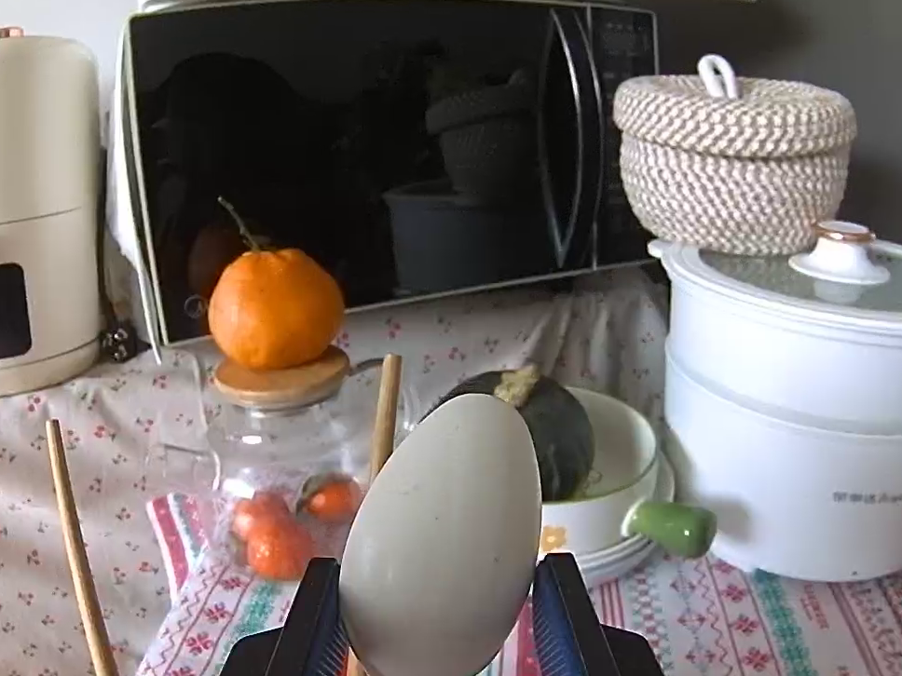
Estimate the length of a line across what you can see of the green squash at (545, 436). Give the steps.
True span ~ 9.0 cm
Endpoints: (480, 374), (587, 475)
Span in the image = sqrt((587 - 480)**2 + (475 - 374)**2) = 147 px
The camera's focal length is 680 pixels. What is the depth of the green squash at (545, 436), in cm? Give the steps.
Distance from the camera = focal length * true span / span in the image = 680 * 9.0 / 147 = 41.6 cm
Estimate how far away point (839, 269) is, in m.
0.37
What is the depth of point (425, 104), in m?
0.50
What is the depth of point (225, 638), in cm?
36.2
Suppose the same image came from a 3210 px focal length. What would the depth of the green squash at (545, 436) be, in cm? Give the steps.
Distance from the camera = focal length * true span / span in the image = 3210 * 9.0 / 147 = 196.5 cm
